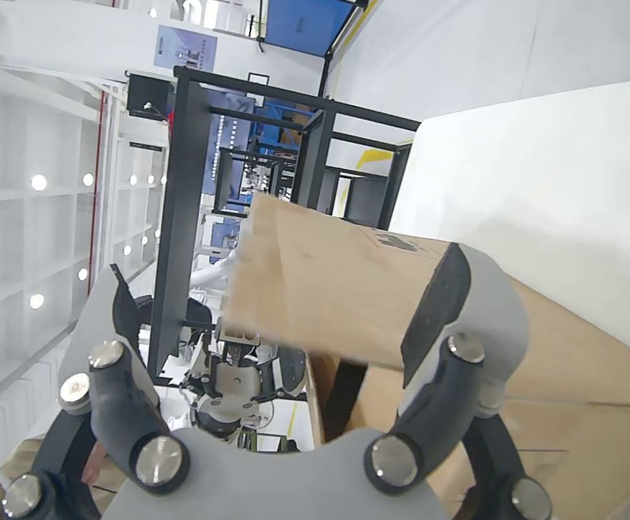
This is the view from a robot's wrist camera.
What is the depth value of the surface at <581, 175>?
281 millimetres
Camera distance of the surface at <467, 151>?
443 millimetres
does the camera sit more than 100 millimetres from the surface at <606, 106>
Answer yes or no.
Yes
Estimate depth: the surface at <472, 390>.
70 millimetres
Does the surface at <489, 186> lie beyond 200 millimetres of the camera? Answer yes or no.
Yes
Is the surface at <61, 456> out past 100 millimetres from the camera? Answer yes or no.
No
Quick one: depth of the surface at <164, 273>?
763 millimetres
